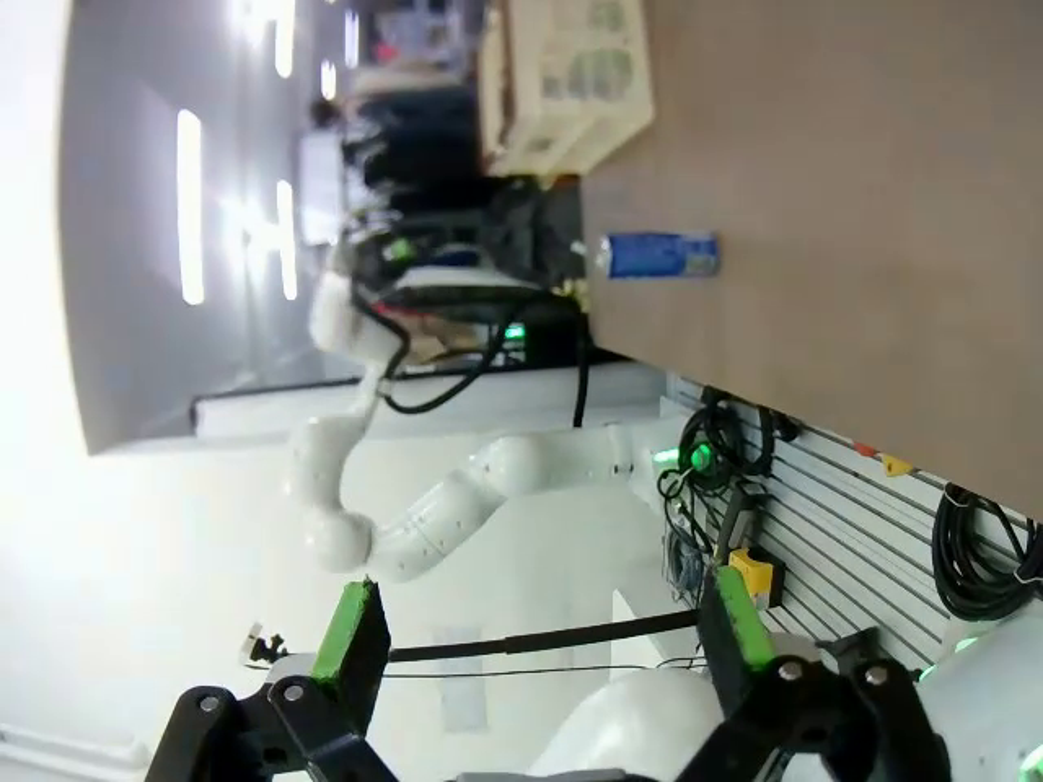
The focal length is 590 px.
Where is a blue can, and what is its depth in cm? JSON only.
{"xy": [660, 254], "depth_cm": 60.7}
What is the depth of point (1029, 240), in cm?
23.9
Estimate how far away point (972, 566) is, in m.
0.40
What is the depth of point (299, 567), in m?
1.88
